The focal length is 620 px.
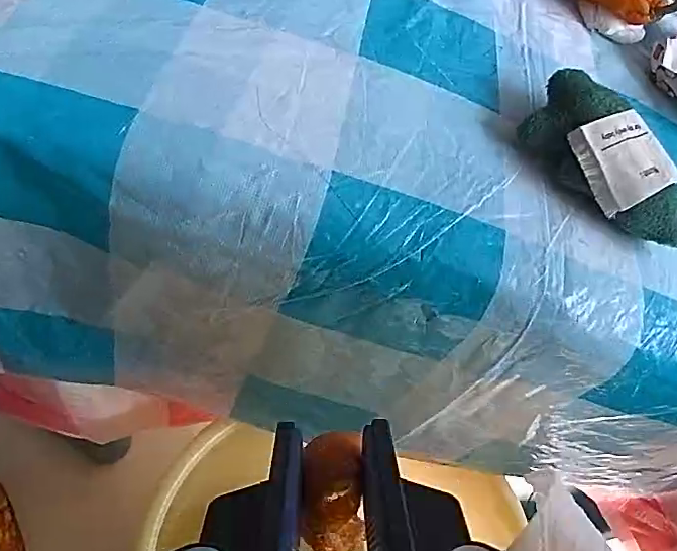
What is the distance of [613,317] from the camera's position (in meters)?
0.179

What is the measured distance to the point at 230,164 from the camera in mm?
160

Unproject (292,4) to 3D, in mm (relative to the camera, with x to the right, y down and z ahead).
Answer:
(-16, -95, 204)

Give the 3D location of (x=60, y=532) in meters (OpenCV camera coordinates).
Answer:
(-0.235, 0.218, 0.458)

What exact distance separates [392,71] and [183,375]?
14.2cm

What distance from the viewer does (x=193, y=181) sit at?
0.157 meters

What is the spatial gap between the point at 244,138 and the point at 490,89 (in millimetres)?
100

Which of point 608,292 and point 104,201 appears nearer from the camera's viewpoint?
point 104,201

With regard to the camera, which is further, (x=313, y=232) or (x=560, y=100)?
(x=560, y=100)

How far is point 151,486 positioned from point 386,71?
1.419 ft

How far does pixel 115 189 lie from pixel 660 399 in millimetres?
188

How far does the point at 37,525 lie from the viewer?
45.4 cm

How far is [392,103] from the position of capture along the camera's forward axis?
0.631 ft

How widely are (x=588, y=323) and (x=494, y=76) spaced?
0.331 ft

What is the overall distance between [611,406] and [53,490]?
1.498 feet

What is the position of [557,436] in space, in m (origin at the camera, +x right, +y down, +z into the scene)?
(0.088, 0.064, 0.233)

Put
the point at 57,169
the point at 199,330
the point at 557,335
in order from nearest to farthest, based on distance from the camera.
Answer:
the point at 57,169 < the point at 557,335 < the point at 199,330

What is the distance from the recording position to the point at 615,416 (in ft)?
0.692

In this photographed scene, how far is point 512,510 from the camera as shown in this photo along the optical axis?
0.321 m

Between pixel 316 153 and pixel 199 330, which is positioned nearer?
pixel 316 153

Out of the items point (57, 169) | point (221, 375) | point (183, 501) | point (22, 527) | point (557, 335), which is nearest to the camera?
point (57, 169)

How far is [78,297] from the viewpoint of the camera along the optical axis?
0.663 ft

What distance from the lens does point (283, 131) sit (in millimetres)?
171
